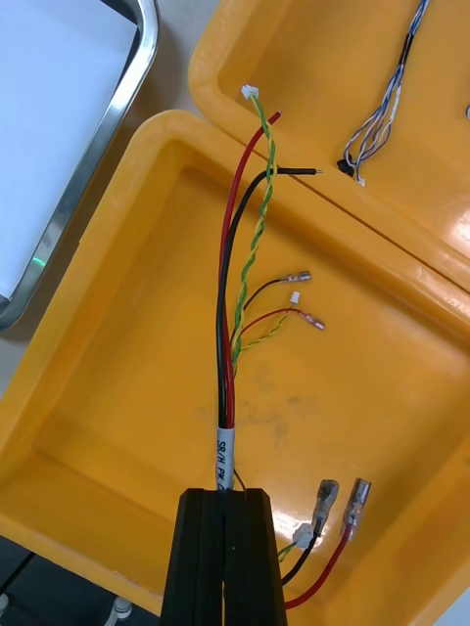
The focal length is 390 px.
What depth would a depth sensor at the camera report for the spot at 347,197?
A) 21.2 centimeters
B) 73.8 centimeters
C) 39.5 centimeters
A
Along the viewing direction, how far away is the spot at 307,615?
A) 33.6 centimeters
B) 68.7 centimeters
A
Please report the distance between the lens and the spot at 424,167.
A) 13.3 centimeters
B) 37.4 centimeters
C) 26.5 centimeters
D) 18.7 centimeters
C
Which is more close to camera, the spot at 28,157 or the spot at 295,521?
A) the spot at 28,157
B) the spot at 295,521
A
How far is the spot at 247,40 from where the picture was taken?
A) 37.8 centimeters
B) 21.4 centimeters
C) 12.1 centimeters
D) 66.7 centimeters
B
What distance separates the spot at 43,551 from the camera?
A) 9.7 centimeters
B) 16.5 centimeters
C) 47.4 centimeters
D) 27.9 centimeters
D
